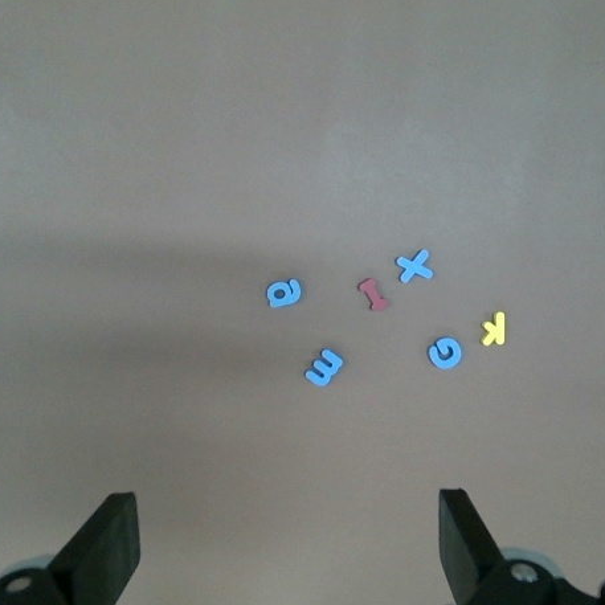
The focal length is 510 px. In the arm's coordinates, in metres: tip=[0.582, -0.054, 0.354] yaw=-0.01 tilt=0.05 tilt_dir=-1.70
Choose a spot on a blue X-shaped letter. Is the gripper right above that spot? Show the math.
Blue X-shaped letter: pixel (413, 266)
Where the gripper would land: (311, 311)
Error right in the picture ≈ 0.102 m
Error up in the picture ≈ 0.044 m
Picture right, in the arm's axes = (cos(yaw), sin(yaw)) = (cos(-0.01), sin(-0.01)) = (1.000, -0.010)
Picture up, in the arm's axes = (-sin(yaw), cos(yaw)) = (0.010, 1.000)
Move = error right × picture right + error up × picture up = 0.102 × (1.000, -0.010) + 0.044 × (0.010, 1.000) = (0.102, 0.043) m
New position = tip + move = (0.582, -0.054) + (0.102, 0.043) = (0.684, -0.011) m
Length of the move = √(0.102² + 0.043²) = 0.111 m
Lined up (within 0.02 m)? 0.111 ≥ 0.02, so no
